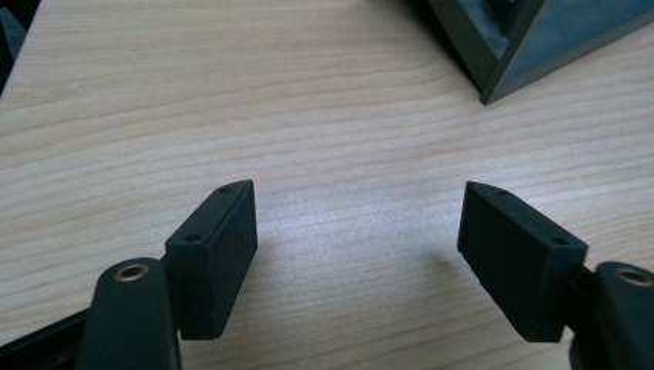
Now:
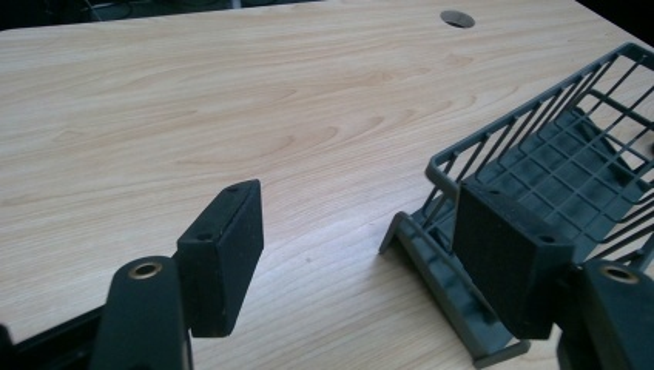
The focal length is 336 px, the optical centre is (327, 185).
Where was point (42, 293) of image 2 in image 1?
[164, 67]
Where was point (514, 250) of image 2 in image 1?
on the gripper
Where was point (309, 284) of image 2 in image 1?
[526, 114]
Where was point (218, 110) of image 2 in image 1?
out of view
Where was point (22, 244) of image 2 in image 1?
[143, 17]
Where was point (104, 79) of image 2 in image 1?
out of view
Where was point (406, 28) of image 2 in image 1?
out of view
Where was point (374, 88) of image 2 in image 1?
out of view
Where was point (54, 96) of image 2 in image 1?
out of view
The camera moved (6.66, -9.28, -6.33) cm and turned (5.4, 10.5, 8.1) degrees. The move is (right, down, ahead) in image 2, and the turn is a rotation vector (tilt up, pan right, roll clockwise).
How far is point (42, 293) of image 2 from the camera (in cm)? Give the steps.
Match in image 1: (164, 67)
Lens distortion: small
Corrected for the turn = (164, 67) rotated by (-5.4, -10.5, -8.1) degrees = (71, 120)
Shift in y = 120 - 293 = -173 px
Pixels from centre = 120 - 185 = -65 px
Depth = (focal length * move down - pixels from centre * move ahead) / shift = (336 * (-9.28) - (-65) * (-6.33)) / (-173) = (-3118.08 - 411.45) / (-173) = -3529.53 / (-173) = 20.4 cm
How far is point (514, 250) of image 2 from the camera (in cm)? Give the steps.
Match in image 1: it moves with the camera, so can't triangulate
Estimated depth: about 7.4 cm
